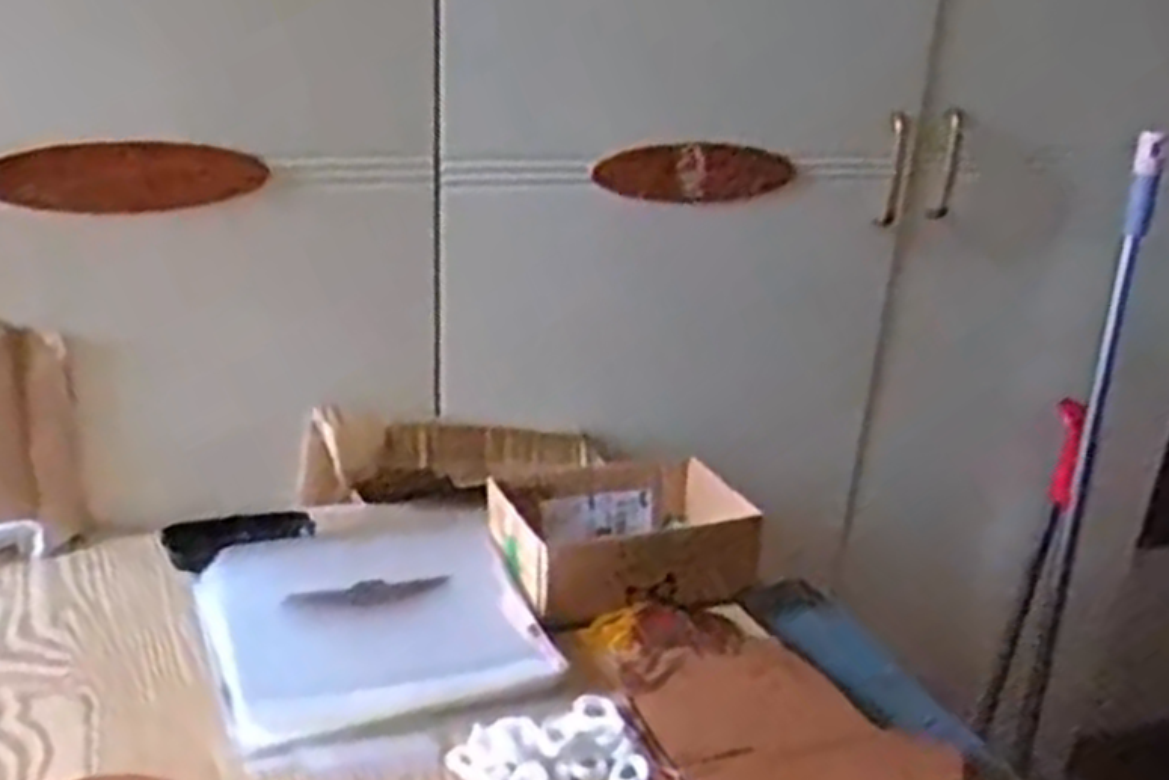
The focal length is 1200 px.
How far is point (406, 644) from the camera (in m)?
0.882
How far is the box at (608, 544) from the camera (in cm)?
98.0
